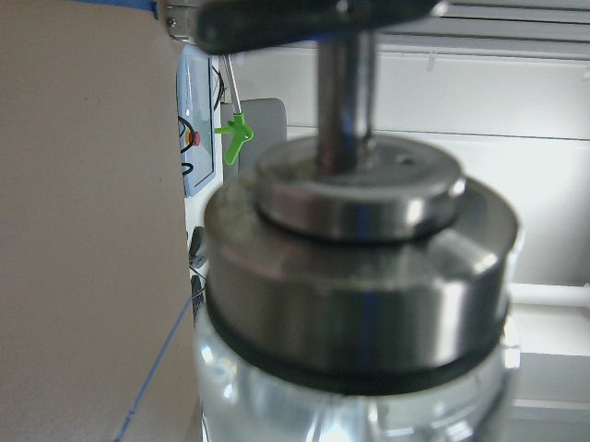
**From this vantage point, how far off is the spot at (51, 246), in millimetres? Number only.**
299

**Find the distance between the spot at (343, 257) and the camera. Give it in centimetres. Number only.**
13.6

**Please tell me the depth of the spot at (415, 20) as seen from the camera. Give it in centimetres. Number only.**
17.9

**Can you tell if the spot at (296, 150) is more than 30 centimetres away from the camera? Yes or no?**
no

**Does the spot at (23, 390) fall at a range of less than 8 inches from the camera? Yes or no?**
no

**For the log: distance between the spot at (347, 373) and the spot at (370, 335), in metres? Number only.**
0.020

